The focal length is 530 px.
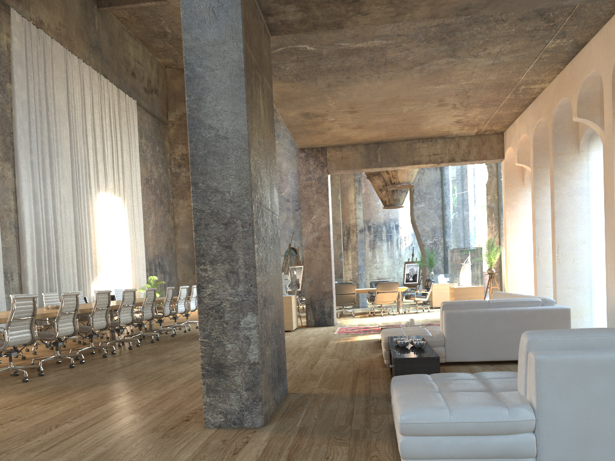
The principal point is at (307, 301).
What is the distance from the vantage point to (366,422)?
3797 mm

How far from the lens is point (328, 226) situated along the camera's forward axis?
11353mm

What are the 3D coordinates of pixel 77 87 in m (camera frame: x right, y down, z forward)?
(-7.51, -7.02, 17.26)

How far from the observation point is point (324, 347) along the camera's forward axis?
8044 millimetres

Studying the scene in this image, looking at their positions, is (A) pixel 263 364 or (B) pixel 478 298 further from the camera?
(B) pixel 478 298

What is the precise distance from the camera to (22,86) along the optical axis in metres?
14.5

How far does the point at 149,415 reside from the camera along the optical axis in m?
4.31

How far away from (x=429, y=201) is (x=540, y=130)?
8482 mm

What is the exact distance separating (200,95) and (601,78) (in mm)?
5634

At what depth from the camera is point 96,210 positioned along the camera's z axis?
59.5ft

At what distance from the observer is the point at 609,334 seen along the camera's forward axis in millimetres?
2719

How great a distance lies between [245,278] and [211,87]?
137 cm

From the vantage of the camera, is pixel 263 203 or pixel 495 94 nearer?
pixel 263 203

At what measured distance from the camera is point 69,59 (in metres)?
16.9

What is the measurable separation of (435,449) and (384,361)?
336cm

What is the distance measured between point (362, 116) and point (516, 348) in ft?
17.2

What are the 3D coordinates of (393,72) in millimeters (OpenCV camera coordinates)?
(1183, -3175, 7299)

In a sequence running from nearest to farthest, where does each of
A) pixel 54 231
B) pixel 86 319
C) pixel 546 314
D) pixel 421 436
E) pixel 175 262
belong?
pixel 421 436, pixel 546 314, pixel 86 319, pixel 54 231, pixel 175 262

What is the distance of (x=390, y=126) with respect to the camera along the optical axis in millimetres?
9951

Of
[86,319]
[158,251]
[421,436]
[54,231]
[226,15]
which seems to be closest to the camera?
[421,436]

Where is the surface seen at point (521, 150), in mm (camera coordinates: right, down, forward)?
(4010, -2835, 9912)

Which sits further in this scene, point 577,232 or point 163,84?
point 163,84

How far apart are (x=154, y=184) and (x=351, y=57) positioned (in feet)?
60.9
